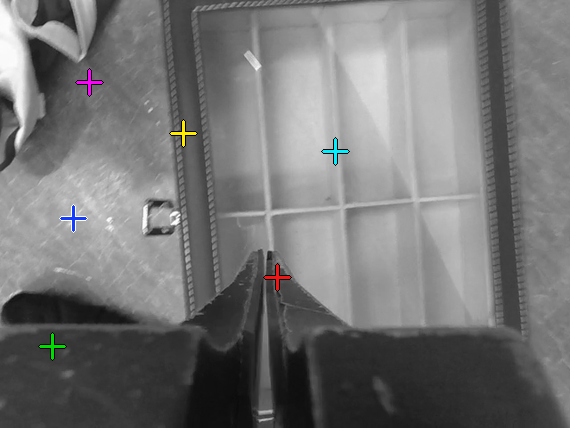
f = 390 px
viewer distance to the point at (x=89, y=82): 33 cm
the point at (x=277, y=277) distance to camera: 11 cm
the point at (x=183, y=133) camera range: 26 cm
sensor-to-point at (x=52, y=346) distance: 3 cm
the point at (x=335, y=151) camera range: 35 cm
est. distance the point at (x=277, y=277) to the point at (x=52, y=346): 8 cm
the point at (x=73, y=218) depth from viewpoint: 33 cm
